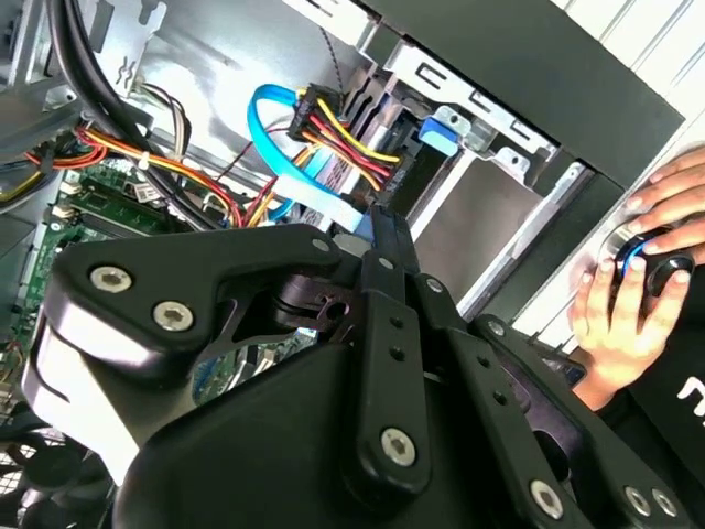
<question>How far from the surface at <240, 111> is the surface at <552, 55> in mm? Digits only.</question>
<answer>223</answer>
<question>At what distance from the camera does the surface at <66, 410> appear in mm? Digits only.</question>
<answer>77</answer>
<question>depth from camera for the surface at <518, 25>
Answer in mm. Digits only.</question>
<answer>152</answer>
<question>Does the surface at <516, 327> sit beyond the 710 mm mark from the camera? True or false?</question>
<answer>false</answer>
